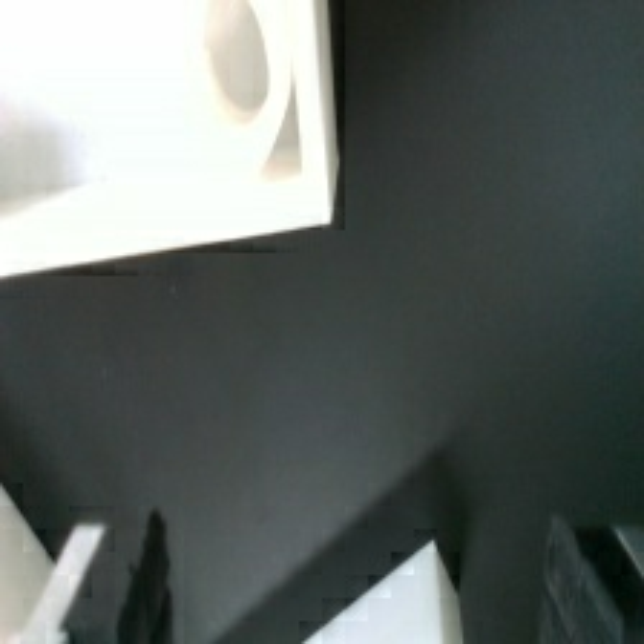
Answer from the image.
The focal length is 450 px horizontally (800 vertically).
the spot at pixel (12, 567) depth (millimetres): 189
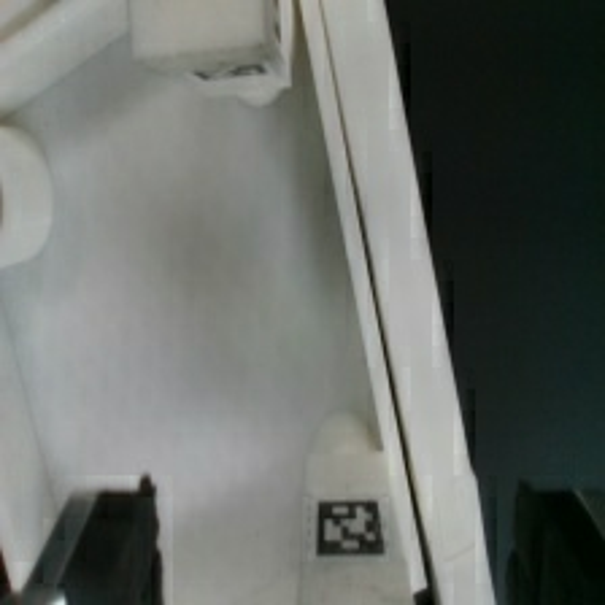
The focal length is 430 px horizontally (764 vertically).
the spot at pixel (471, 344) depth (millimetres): 185
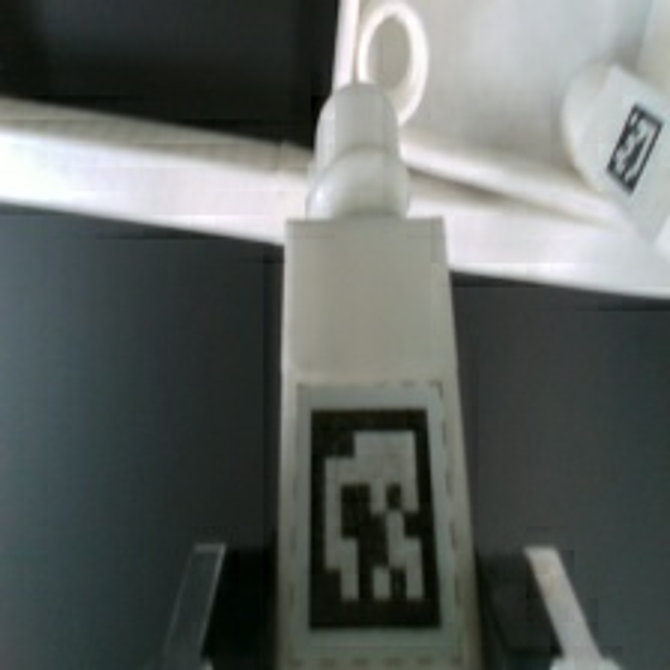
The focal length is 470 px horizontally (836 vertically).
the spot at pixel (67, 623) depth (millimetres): 339
